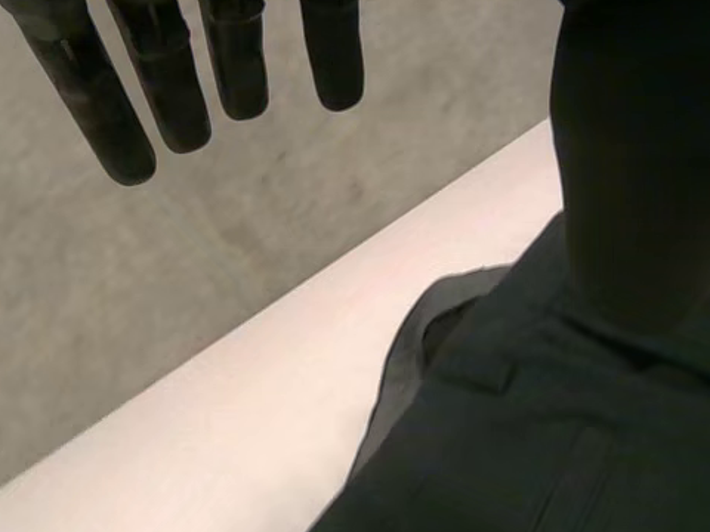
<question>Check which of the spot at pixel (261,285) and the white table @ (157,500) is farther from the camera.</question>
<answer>spot at pixel (261,285)</answer>
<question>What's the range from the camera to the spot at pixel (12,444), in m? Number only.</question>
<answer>0.672</answer>
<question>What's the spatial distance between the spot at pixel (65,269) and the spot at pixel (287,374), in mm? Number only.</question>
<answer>297</answer>
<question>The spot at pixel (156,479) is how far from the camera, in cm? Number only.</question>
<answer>56.0</answer>
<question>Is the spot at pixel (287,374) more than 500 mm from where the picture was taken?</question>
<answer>Yes</answer>
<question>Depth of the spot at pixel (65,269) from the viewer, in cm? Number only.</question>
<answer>67.7</answer>
